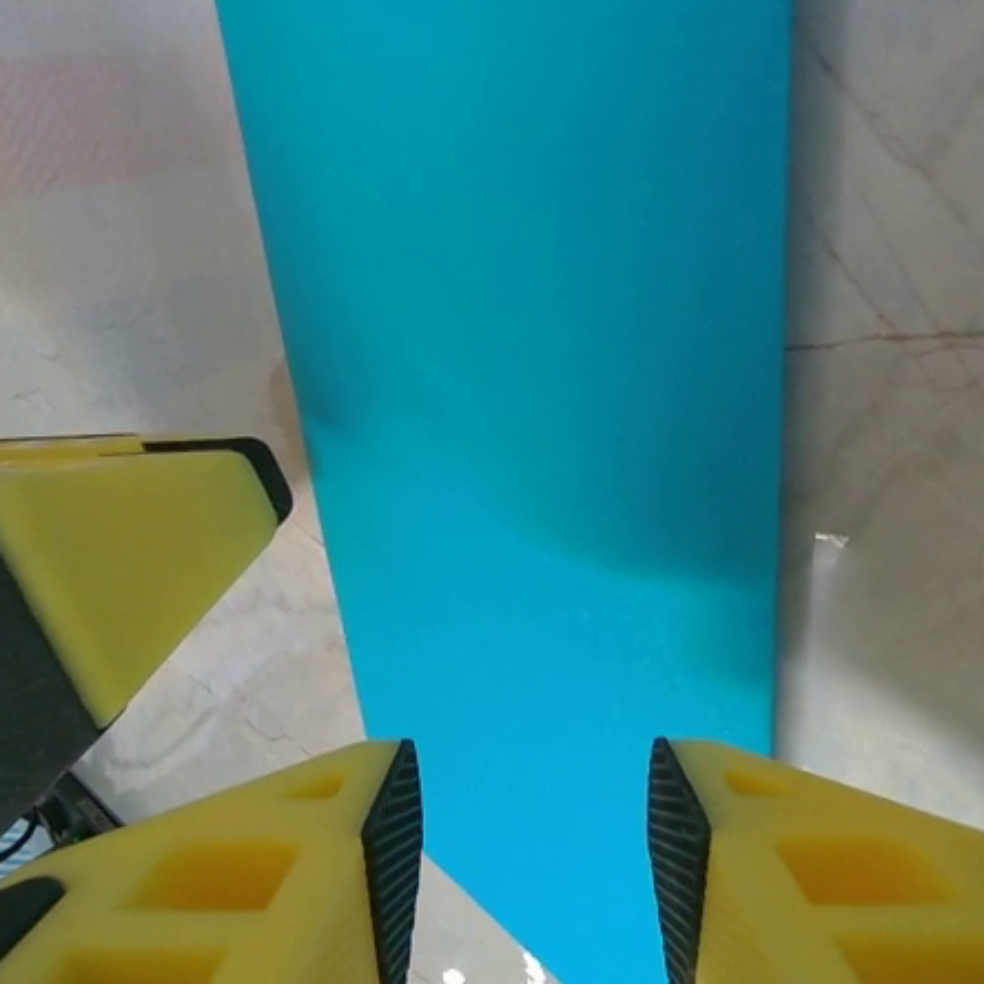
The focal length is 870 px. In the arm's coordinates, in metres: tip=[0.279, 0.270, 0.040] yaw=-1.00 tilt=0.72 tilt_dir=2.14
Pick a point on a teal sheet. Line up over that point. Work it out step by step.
Teal sheet: pixel (517, 125)
Spot straight below the gripper: (683, 647)
Error right in the picture ≈ -0.027 m
Error up in the picture ≈ 0.061 m
Picture right, in the arm's axes = (cos(yaw), sin(yaw)) = (cos(-1.00), sin(-1.00)) = (0.540, -0.841)
Picture up, in the arm's axes = (-sin(yaw), cos(yaw)) = (0.841, 0.540)
Move = error right · picture right + error up · picture up = -0.027 · (0.540, -0.841) + 0.061 · (0.841, 0.540) = (0.037, 0.056) m
New position = tip + move = (0.279, 0.270) + (0.037, 0.056) = (0.316, 0.326) m
Distance to move = √(0.037² + 0.056²) = 0.067 m
Already lined up (within 0.02 m)? 0.067 ≥ 0.02, so no
